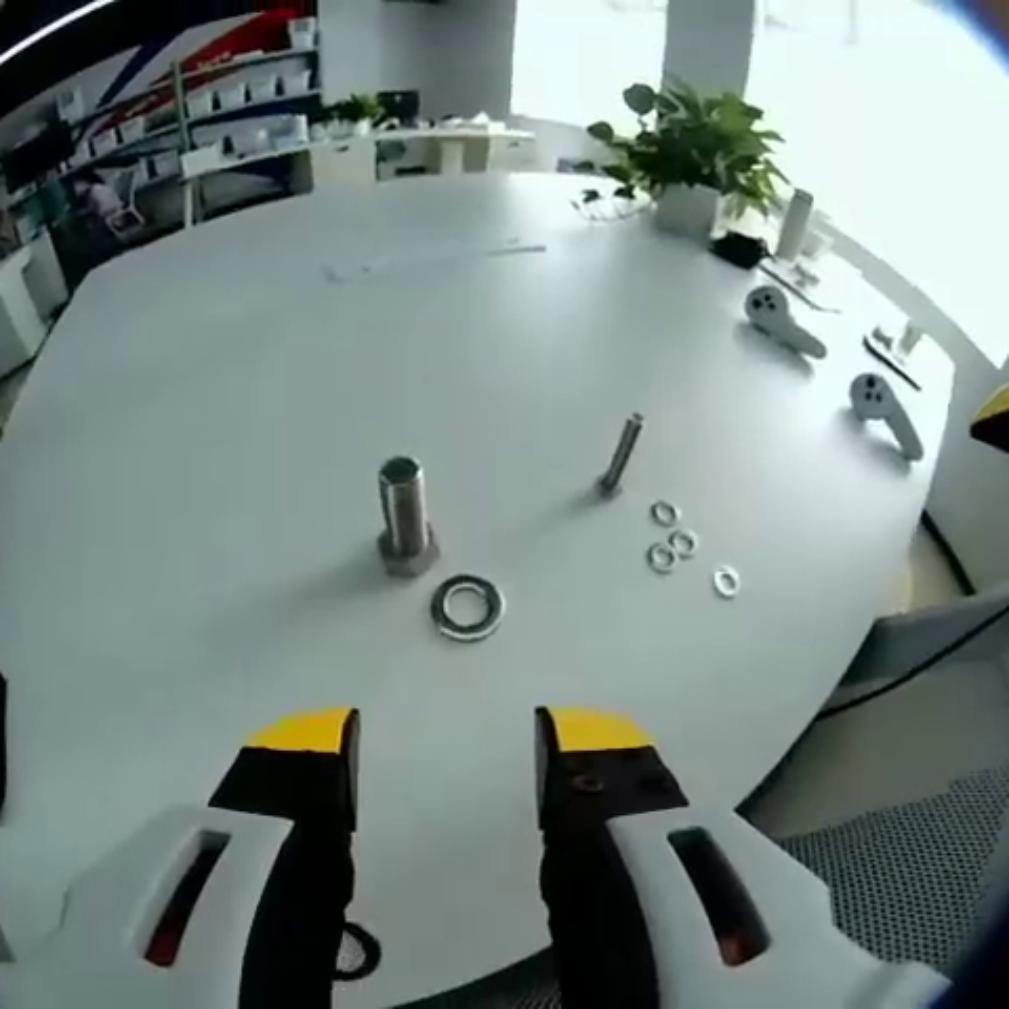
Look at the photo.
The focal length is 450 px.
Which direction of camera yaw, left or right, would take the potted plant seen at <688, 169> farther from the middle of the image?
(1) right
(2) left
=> 2
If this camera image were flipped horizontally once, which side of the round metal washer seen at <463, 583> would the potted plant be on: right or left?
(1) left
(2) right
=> 1
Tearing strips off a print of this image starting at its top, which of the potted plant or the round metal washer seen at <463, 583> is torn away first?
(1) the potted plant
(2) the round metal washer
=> 1
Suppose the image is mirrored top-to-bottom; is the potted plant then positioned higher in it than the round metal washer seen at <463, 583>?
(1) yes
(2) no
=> 2
